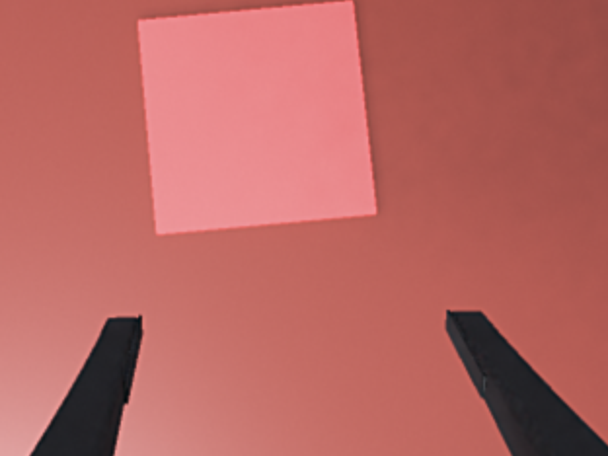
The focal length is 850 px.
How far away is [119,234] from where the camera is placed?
1.137 ft

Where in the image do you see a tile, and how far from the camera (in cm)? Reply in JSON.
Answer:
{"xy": [256, 117], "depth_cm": 35.5}

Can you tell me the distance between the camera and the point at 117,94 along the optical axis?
35.3 cm

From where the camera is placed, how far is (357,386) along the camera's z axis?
34.8 centimetres

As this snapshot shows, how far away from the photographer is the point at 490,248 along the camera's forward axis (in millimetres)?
360

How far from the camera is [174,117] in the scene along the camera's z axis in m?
0.352

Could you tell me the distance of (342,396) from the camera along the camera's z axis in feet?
1.139

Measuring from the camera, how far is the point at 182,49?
0.356m
